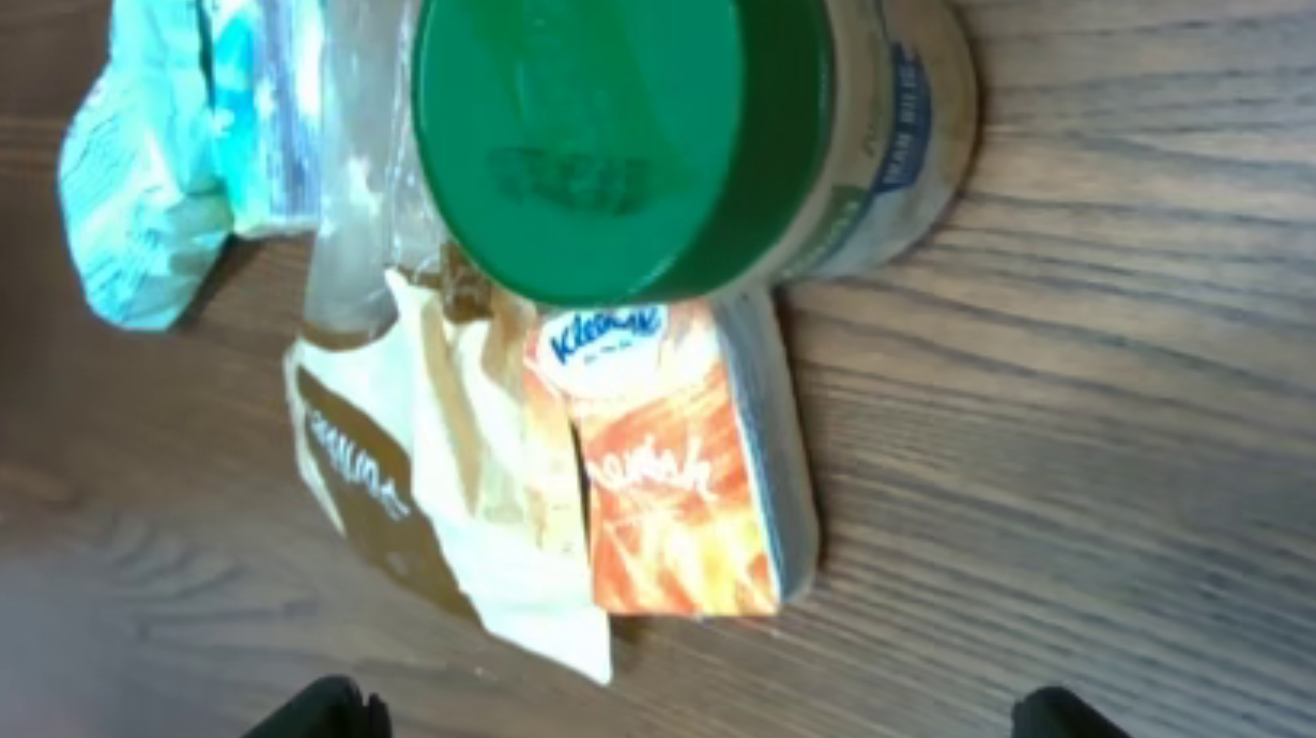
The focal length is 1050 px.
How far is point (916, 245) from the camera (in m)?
0.212
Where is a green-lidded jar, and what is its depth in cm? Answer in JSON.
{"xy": [698, 85], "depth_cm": 13.7}
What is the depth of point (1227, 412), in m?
0.182
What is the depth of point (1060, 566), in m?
0.203
